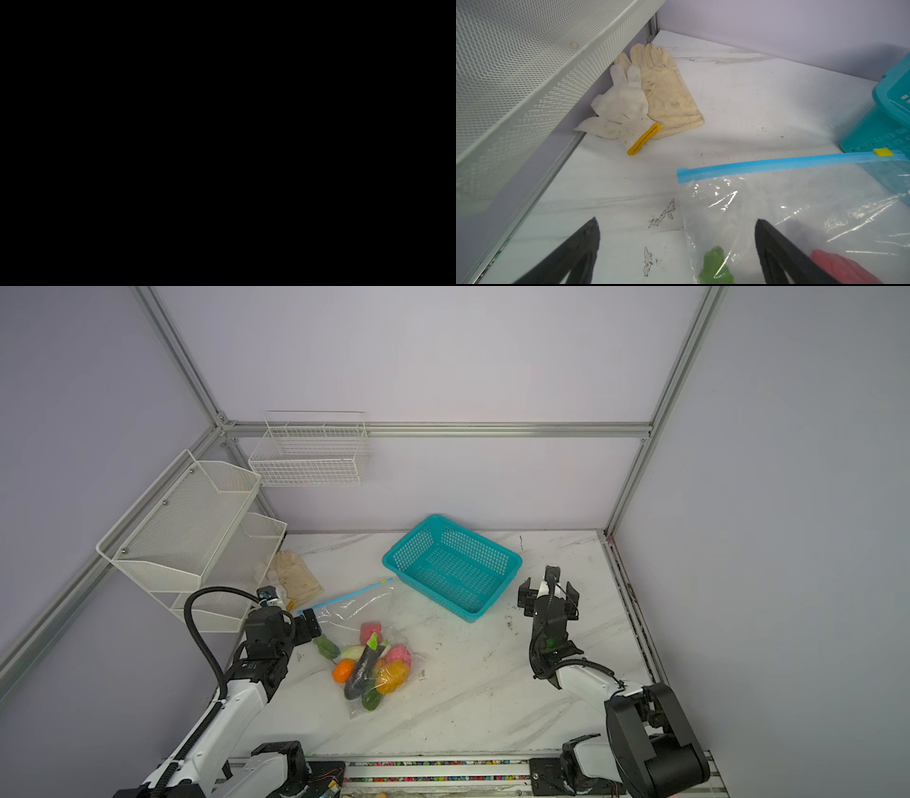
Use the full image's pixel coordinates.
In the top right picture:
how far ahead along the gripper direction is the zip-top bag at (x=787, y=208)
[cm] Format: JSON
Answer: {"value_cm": 10.2}
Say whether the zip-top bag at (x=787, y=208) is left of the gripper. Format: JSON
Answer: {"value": false}
